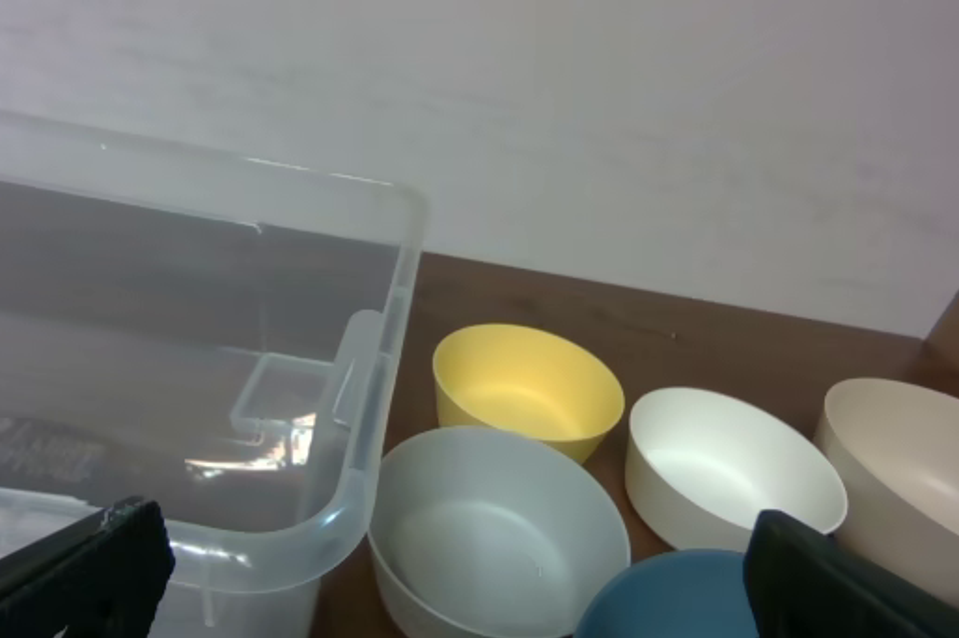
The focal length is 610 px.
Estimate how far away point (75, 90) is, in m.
0.524
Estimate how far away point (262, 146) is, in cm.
54.3
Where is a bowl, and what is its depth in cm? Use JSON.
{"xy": [500, 549], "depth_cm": 30.3}
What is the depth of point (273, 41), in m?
0.501
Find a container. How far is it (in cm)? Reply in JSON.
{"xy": [724, 465], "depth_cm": 38.4}
